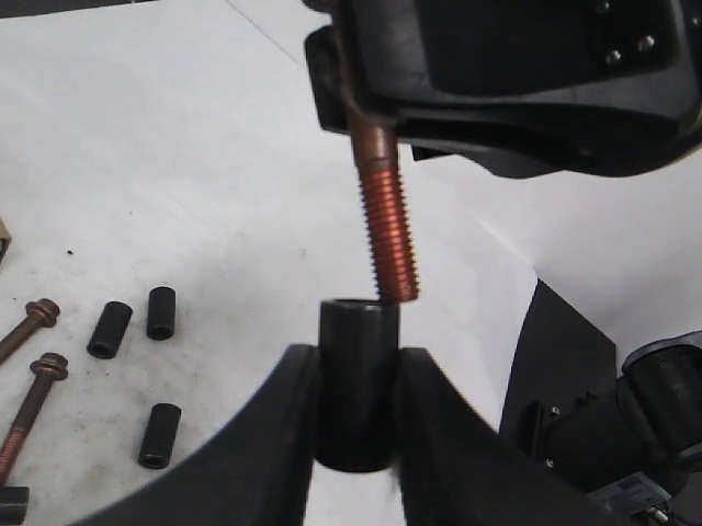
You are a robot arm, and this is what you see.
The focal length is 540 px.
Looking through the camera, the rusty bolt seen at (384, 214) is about 10.8 centimeters away.
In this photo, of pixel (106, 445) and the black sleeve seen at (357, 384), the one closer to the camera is the black sleeve seen at (357, 384).
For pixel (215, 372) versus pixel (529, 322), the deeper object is pixel (529, 322).
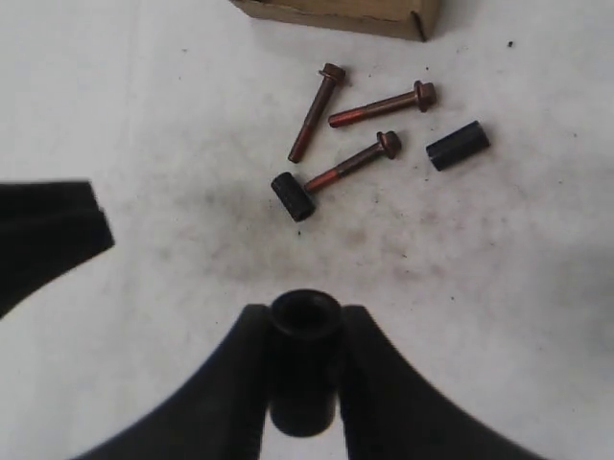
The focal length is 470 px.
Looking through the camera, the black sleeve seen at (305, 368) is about 10.6 centimeters away.
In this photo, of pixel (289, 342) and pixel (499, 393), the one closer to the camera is pixel (289, 342).
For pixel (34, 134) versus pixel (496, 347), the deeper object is pixel (34, 134).
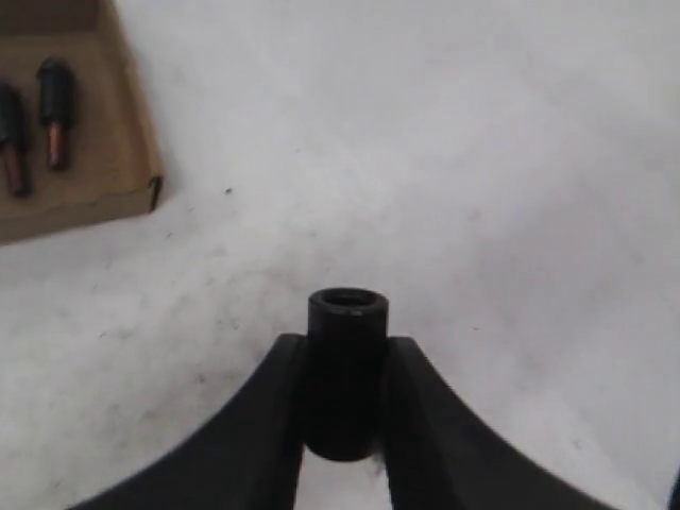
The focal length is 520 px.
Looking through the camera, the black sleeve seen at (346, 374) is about 10.9 centimeters away.
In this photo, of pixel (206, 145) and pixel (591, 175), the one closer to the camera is pixel (206, 145).
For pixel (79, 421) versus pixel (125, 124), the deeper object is pixel (125, 124).
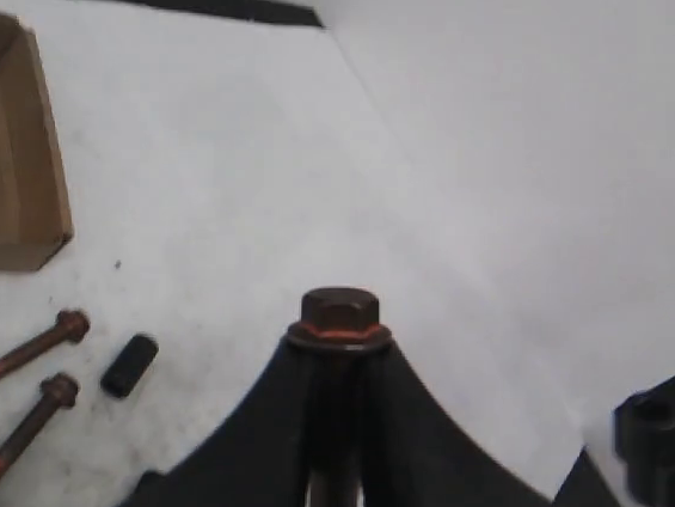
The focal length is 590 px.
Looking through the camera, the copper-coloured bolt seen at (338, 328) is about 10.9 centimeters away.
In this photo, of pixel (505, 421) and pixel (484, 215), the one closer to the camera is pixel (505, 421).
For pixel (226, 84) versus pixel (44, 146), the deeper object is pixel (226, 84).
